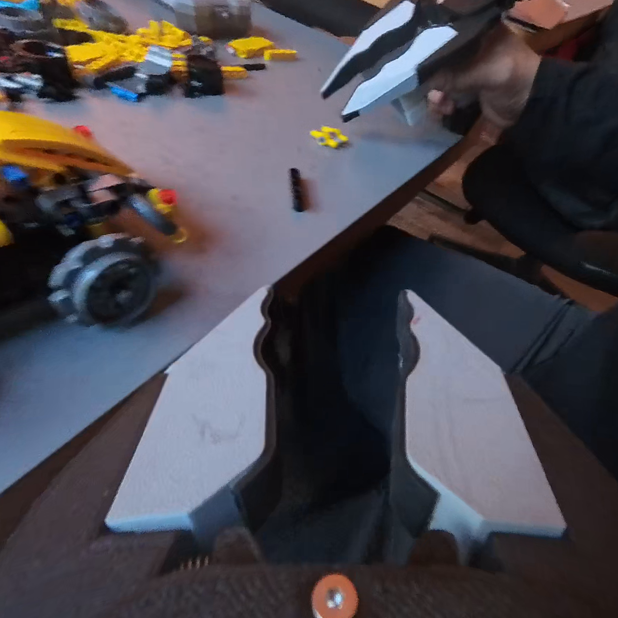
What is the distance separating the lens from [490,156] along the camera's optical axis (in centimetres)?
90.4

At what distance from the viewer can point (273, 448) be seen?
2.91 inches

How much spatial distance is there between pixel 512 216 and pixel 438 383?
0.895m

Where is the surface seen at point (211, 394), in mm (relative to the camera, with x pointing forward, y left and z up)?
(88, 21, -20)

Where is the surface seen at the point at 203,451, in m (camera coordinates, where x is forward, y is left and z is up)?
(0.074, 0.020, -0.027)

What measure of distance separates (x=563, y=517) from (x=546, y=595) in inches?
0.54

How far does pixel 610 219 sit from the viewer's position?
0.719 m

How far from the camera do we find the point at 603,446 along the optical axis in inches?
7.39

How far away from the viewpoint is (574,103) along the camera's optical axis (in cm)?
33.3

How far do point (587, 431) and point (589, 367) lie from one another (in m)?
0.044

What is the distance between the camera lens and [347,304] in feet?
1.241

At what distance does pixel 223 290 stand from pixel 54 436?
8.9cm

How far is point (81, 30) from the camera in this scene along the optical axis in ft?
1.186

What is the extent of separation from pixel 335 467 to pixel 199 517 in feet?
0.776

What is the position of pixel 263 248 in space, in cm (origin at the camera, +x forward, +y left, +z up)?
(21.9, 2.3, 3.2)

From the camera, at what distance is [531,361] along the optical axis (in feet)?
1.017

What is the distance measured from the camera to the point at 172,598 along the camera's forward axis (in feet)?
0.163
